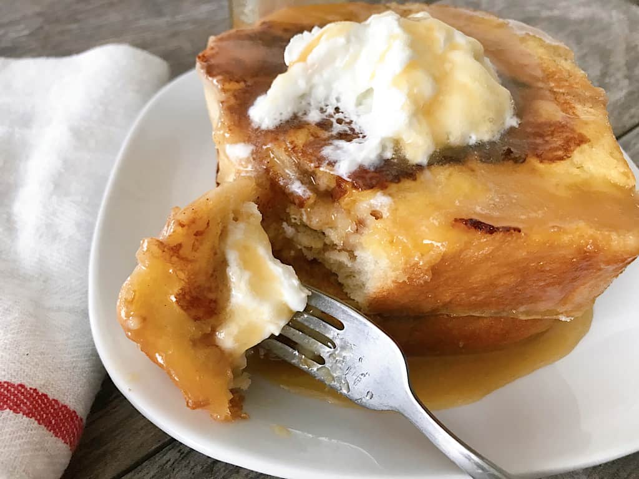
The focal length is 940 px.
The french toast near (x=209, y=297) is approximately 4.5 centimeters in width.
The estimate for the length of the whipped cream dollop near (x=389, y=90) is 6.6 centimeters.
